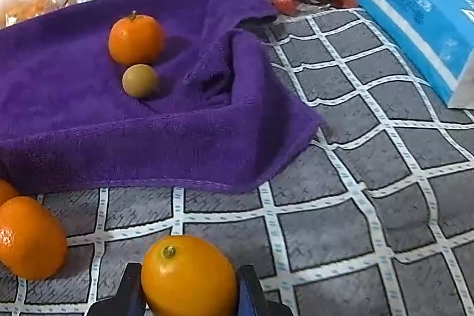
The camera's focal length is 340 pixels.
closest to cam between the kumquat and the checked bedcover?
the kumquat
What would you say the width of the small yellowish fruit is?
2.4 cm
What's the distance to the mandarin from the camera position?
22.9 cm
